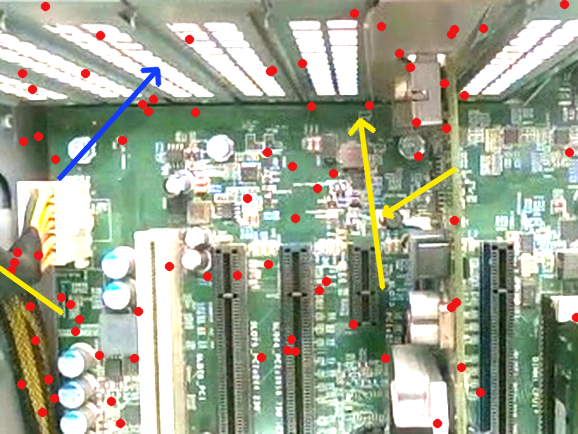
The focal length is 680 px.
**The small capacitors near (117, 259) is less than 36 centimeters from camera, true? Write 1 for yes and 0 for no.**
1

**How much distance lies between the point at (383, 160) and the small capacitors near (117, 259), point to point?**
Roughly 8.5 centimeters in a straight line.

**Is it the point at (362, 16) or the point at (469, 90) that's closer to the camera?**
The point at (362, 16), I think.

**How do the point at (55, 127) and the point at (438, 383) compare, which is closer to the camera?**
The point at (438, 383) sits closer.

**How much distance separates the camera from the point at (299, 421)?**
Depth: 21.2 centimeters.

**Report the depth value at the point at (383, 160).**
20.7 centimeters or so.

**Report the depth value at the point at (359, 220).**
The point at (359, 220) sits about 20.8 centimeters away.

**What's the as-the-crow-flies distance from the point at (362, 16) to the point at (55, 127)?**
~13.5 centimeters

